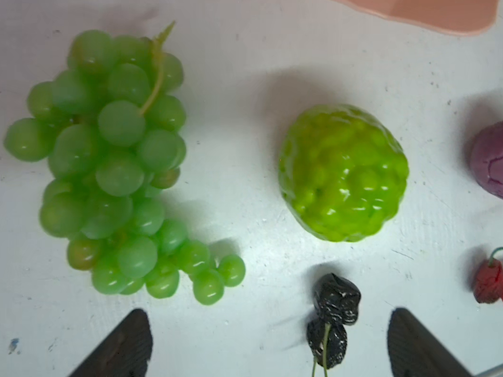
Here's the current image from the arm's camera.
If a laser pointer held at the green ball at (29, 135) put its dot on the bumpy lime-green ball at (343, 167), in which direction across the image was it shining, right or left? right
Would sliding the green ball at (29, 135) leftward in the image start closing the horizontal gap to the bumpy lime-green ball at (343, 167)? no
